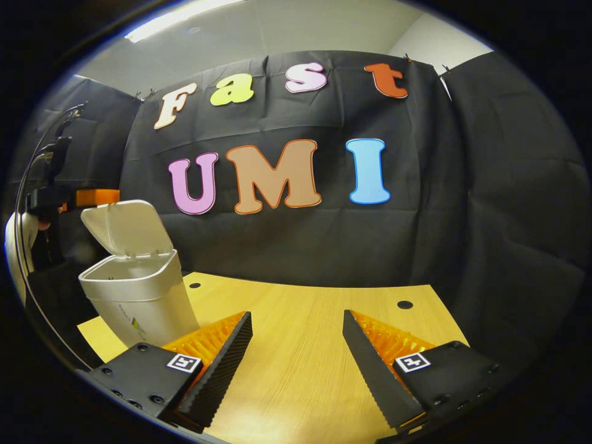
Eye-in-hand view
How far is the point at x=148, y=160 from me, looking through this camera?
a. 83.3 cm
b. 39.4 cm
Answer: a. 83.3 cm
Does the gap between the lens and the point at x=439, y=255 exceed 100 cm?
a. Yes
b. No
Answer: b. No
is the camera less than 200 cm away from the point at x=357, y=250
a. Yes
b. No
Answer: a. Yes
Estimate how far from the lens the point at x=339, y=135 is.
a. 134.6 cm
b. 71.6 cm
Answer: b. 71.6 cm
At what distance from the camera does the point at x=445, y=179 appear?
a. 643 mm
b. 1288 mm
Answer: a. 643 mm
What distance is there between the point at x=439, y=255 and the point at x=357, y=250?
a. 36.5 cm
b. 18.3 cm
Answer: a. 36.5 cm
